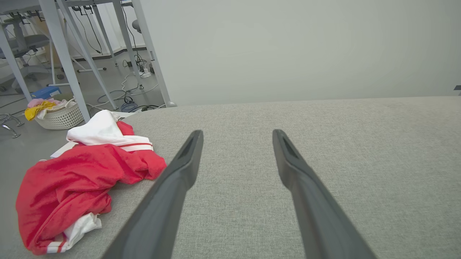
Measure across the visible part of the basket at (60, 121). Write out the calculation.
Real size ≈ 12.3 cm
Endpoints: (55, 111), (65, 129)
Size in the image = sqrt((65 - 55)^2 + (129 - 111)^2) = 21 px
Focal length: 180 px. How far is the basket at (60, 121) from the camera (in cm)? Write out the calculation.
Depth = focal length * real size / size in the image = 180 * 12.3 / 21 = 105.4 cm
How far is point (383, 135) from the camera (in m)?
0.310
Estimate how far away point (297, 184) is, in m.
0.074
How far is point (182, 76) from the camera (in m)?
0.683
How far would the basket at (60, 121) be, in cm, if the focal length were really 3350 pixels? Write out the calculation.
Depth = focal length * real size / size in the image = 3350 * 12.3 / 21 = 1962.1 cm
